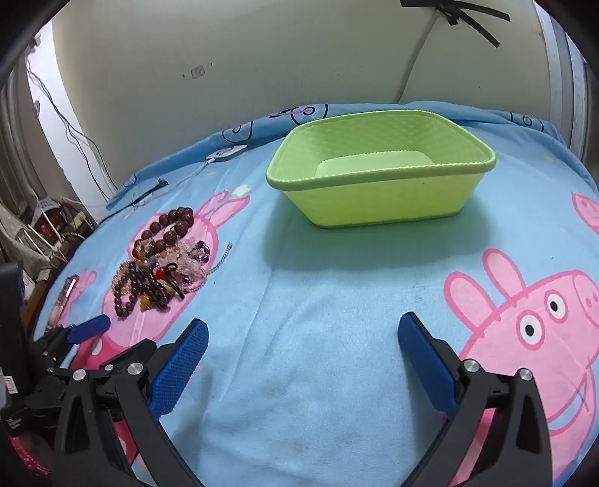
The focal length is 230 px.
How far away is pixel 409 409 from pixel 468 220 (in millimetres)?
140

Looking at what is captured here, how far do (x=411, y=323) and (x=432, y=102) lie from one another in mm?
372

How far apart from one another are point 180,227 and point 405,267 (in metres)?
0.232

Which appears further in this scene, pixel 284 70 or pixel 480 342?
pixel 284 70

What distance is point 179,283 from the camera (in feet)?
0.579

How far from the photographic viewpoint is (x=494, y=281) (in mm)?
103

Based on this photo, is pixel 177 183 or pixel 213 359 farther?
pixel 177 183

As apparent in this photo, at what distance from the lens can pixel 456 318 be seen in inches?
3.91

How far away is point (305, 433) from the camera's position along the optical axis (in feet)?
0.277

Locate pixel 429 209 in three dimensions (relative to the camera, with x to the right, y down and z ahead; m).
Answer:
(0.091, -0.033, 0.143)

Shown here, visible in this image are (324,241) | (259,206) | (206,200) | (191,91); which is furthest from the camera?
(191,91)

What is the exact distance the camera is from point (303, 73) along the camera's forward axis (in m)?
0.319

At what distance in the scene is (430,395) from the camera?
0.220ft

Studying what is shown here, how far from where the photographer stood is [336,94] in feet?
1.112

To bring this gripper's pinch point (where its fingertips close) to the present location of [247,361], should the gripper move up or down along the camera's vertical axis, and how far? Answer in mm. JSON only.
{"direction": "down", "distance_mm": 24}

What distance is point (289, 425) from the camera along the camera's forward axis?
89 mm

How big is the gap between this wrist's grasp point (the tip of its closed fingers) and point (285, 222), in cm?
9.6

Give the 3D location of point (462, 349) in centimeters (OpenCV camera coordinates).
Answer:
(8.1, 4.7, 8.7)

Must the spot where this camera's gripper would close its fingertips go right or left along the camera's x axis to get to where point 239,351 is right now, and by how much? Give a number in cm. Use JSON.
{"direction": "left", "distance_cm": 3.8}

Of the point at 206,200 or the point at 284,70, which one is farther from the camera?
the point at 284,70

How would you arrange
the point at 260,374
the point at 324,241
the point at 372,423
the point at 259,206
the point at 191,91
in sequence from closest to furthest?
the point at 372,423
the point at 260,374
the point at 324,241
the point at 259,206
the point at 191,91

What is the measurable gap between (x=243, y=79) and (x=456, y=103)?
15.96 inches

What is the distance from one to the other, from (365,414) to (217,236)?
195 millimetres

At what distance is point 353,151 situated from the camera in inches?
10.04

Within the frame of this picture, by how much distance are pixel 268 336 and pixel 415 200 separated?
126 mm

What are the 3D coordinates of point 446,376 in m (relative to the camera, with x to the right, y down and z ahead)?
(0.051, 0.042, 0.061)

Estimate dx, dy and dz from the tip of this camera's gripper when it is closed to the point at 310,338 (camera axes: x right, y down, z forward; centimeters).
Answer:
(0.4, 0.9, -1.0)
